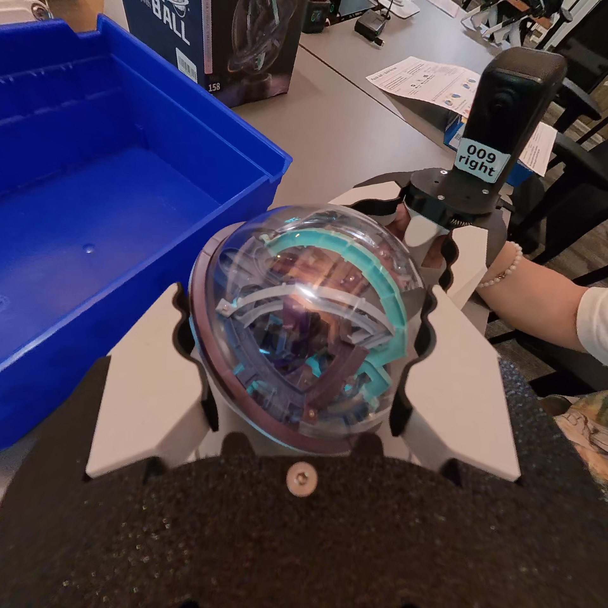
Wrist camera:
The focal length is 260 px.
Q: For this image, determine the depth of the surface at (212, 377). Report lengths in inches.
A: Its depth is about 4.5 in.
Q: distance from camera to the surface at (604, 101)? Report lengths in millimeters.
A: About 3141 mm.
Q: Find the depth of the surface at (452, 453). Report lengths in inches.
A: The surface at (452, 453) sits about 2.3 in away.
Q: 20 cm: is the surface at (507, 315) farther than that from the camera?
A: yes
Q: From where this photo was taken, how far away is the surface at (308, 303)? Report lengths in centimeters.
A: Somewhere near 11.3 cm.
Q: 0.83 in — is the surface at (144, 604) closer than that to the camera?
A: no
